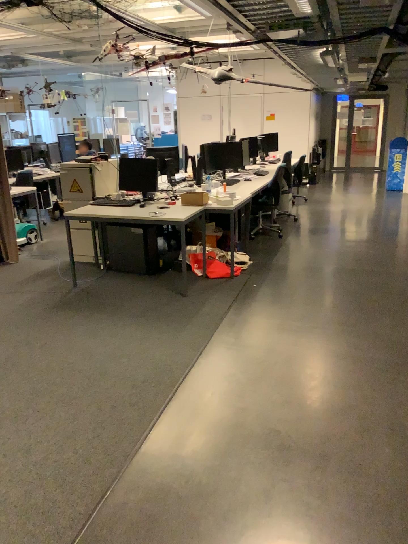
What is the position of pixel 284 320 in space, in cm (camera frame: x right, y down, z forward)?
(64, 43, 353)

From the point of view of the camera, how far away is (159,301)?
13.1ft

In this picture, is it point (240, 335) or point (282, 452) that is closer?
point (282, 452)

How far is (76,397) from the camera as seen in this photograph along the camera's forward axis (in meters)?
2.61

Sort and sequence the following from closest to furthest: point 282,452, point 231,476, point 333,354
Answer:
1. point 231,476
2. point 282,452
3. point 333,354

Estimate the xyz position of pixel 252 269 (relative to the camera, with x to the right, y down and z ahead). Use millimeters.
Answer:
(522, 40, 4742)

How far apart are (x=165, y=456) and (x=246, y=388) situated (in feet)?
2.31

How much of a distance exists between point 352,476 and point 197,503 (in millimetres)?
690

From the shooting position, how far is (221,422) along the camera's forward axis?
2357 mm

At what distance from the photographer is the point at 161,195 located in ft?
16.1

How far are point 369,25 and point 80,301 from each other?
123 inches

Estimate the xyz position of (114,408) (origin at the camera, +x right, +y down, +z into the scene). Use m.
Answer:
(-0.49, 0.78, 2.50)

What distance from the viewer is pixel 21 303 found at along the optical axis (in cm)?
399

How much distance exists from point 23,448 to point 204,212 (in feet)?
9.26

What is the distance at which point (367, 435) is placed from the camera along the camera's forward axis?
2221 millimetres

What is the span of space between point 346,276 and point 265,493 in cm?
286

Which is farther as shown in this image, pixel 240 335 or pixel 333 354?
pixel 240 335

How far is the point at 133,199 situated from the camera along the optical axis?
15.7ft

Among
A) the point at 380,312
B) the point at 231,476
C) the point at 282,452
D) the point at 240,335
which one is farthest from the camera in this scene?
the point at 380,312

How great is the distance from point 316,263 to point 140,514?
11.5ft

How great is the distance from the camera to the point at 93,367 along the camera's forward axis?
2924 millimetres

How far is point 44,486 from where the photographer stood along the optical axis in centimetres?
197

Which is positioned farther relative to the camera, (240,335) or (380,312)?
(380,312)
